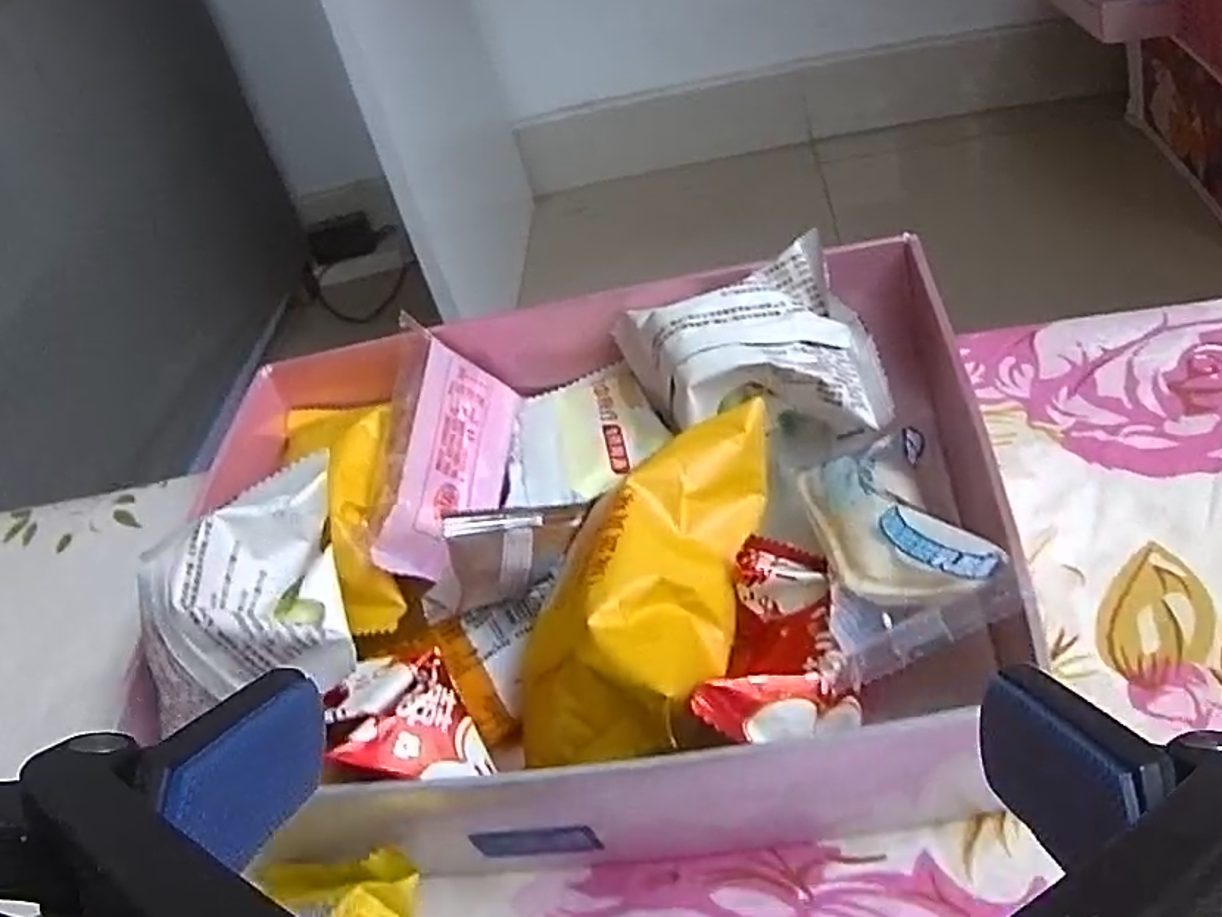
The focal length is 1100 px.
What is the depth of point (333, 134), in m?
1.140
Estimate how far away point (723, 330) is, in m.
0.341
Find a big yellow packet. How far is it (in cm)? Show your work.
Pixel: (632, 630)
Edge pixels: (567, 563), (735, 603)
Apparent span = √((735 − 567)² + (603 − 563)²) = 173 px
Actual span ≈ 4.3 cm
Depth = focal length × actual span / apparent span = 1100 × 4.3 / 173 = 27.3 cm
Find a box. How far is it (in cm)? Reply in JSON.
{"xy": [910, 770], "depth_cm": 23.1}
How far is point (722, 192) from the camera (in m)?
1.168
